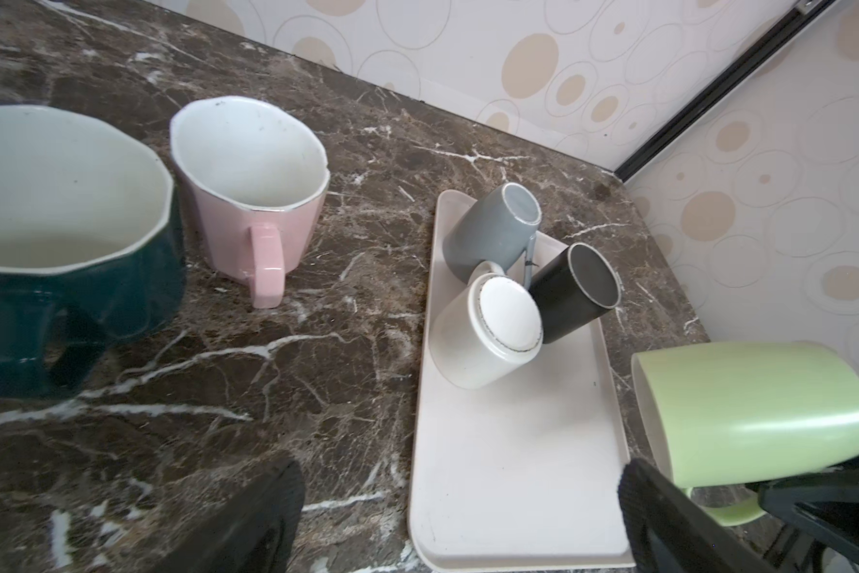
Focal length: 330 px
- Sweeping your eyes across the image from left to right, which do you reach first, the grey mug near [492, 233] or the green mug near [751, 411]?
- the grey mug
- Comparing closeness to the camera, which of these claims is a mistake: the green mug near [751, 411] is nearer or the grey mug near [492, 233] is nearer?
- the grey mug is nearer
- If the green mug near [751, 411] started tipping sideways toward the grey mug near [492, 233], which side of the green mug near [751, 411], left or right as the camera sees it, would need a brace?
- left
